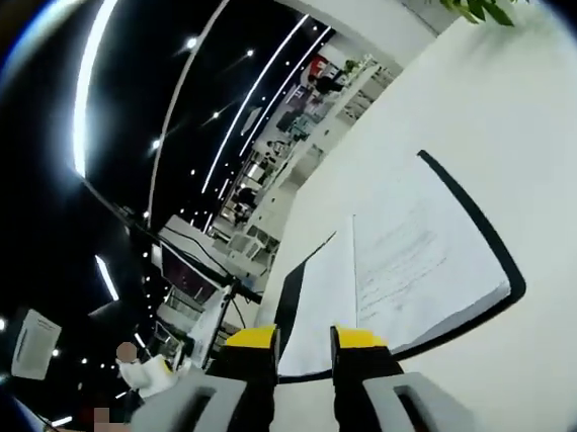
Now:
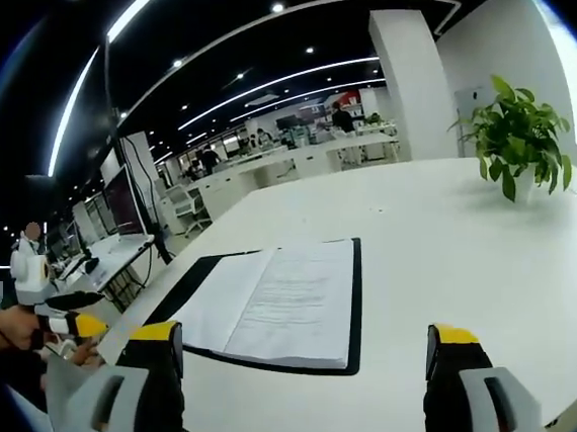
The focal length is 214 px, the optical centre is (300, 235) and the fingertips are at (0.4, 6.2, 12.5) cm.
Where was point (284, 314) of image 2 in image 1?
[403, 274]
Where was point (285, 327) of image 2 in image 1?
[413, 288]
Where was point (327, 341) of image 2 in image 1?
[470, 272]
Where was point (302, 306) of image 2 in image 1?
[416, 252]
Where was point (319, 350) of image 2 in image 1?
[469, 290]
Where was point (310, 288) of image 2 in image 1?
[412, 229]
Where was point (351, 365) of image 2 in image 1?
[515, 284]
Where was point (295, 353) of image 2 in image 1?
[444, 312]
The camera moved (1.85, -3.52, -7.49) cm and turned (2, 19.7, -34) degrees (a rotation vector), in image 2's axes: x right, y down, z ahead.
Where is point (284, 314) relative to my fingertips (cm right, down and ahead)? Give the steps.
In image 1: (403, 274)
Lens distortion: small
With the camera's turn undone = (403, 274) rotated by (-2, -19.7, 34) degrees = (289, 306)
Shift in y = 306 − 314 = -8 px, too small to triangulate
Depth by eye ≈ 32.6 cm
Right of the camera ≈ -2.5 cm
Down from the camera ≈ 12.7 cm
From the fingertips = (right, down, depth) − fingertips = (-2.5, 12.7, 32.6) − (0.4, 6.2, 12.5) = (-2.9, 6.5, 20.1) cm
Would the fingertips close on that exact spot? no
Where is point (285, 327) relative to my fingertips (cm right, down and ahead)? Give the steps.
In image 1: (413, 288)
Lens distortion: too large to triangulate
Depth by eye ≈ 30.0 cm
Right of the camera ≈ -2.2 cm
Down from the camera ≈ 13.9 cm
From the fingertips = (right, down, depth) − fingertips = (-2.2, 13.9, 30.0) − (0.4, 6.2, 12.5) = (-2.6, 7.7, 17.5) cm
Would the fingertips close on that exact spot? no
